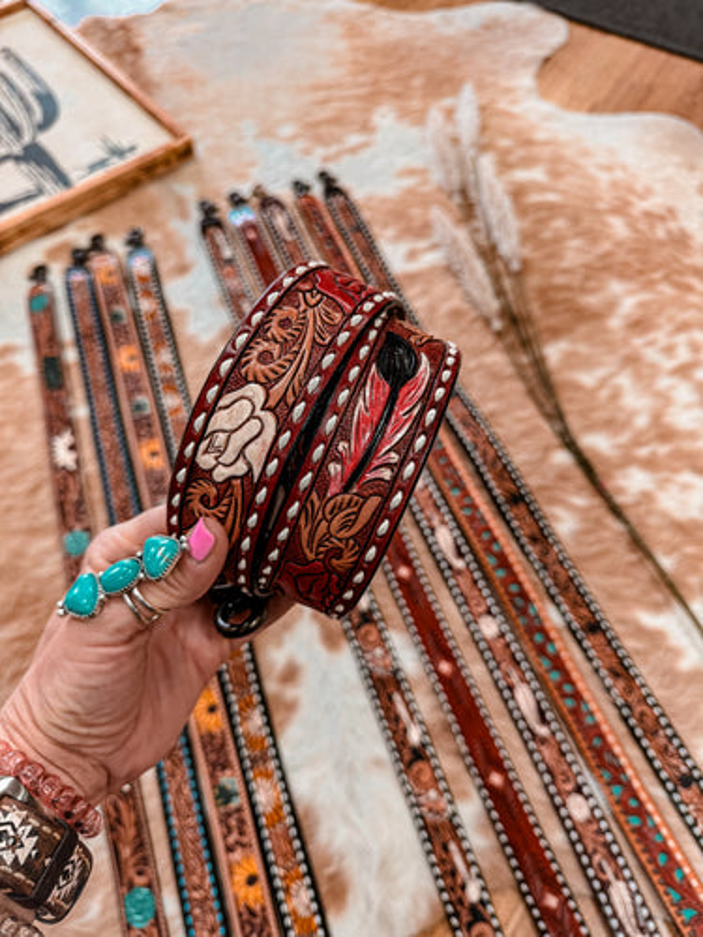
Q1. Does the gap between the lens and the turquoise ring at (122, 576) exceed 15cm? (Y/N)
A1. Y.

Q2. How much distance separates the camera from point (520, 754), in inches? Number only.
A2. 19.5

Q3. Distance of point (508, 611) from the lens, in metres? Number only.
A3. 0.540

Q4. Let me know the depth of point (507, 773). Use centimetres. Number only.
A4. 48.7

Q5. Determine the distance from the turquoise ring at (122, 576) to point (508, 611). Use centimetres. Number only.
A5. 24.3

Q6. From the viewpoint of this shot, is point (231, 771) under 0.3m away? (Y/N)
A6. N.

